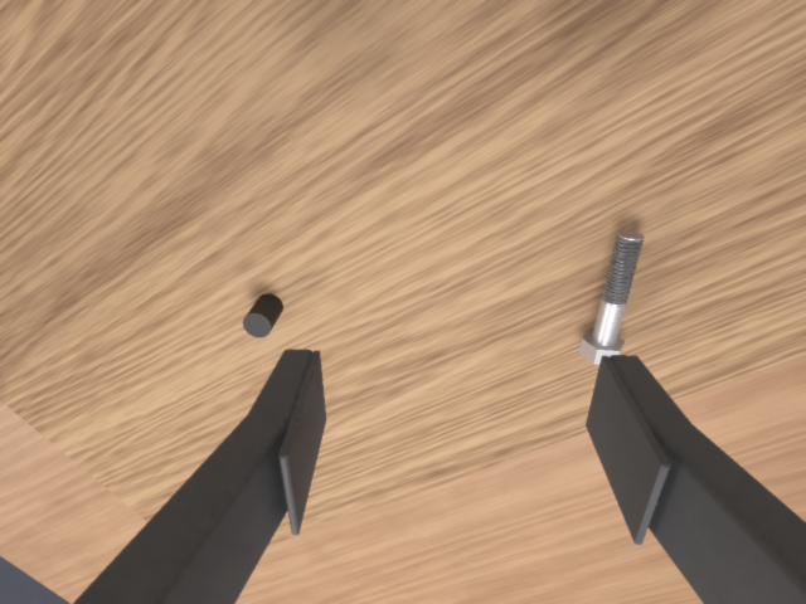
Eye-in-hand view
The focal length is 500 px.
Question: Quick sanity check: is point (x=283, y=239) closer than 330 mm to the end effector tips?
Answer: yep

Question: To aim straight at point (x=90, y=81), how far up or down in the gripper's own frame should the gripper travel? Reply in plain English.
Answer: 54 mm up.

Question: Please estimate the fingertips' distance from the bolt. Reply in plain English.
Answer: Something like 150 mm.

